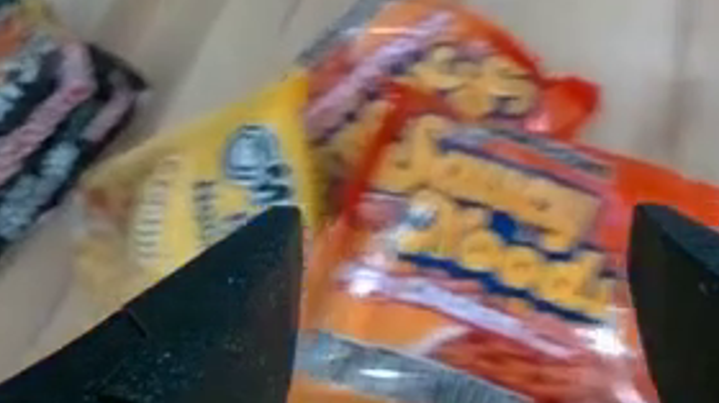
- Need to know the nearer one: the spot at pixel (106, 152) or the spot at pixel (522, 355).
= spot at pixel (522, 355)
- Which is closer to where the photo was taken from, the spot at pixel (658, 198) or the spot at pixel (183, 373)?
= spot at pixel (183, 373)
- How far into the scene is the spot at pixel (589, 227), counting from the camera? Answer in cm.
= 26
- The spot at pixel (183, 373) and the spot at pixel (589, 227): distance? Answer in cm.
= 21
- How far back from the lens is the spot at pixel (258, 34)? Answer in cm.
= 42
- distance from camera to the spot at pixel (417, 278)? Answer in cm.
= 26
